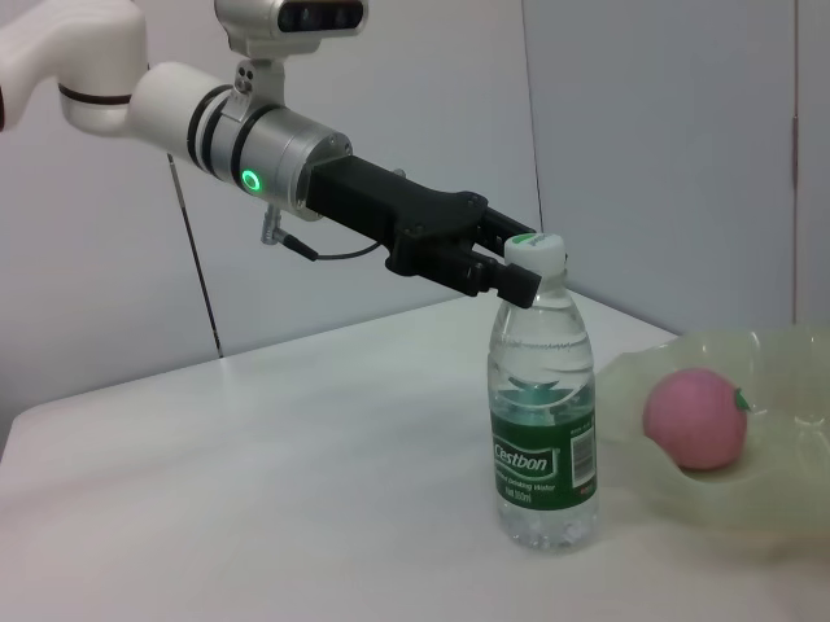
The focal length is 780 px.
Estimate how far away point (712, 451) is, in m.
0.492
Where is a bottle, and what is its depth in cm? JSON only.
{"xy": [540, 379], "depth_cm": 42.0}
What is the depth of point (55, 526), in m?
0.570
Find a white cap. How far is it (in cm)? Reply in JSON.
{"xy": [534, 252], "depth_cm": 40.5}
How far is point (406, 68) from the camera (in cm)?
84.4
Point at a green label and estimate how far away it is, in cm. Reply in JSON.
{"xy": [546, 463], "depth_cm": 43.2}
